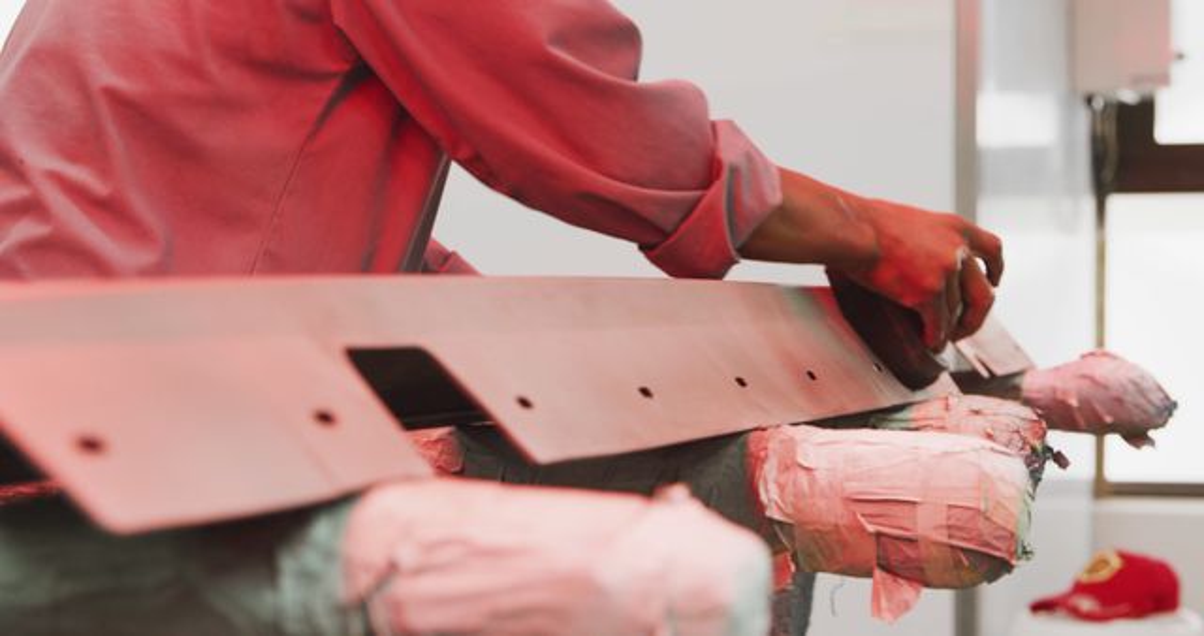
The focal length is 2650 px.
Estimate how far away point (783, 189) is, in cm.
191.8
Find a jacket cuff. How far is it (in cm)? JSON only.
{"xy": [721, 211], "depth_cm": 184.6}
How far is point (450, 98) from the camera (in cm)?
179.6
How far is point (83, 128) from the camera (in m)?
1.891
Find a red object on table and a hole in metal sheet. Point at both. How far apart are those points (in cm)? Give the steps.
Red object on table: pixel (1118, 589), depth ≈ 461.3 cm
Hole in metal sheet: pixel (416, 386), depth ≈ 153.4 cm
Difference across the image ≈ 109.6 cm
Depth difference = 461.3 - 153.4 = 307.9 cm
Total distance = √(difference across the image² + depth difference²) = √(109.6² + 307.9²) = 326.8 cm
